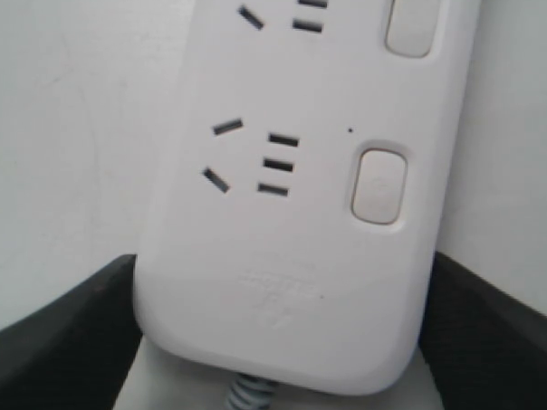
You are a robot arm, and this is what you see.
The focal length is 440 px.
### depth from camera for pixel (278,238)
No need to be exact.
11 centimetres

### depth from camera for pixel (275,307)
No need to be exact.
11 centimetres

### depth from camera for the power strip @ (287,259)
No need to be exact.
11 centimetres

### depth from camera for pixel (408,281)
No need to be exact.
11 centimetres

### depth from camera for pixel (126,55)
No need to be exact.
14 centimetres

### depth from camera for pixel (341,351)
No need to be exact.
10 centimetres

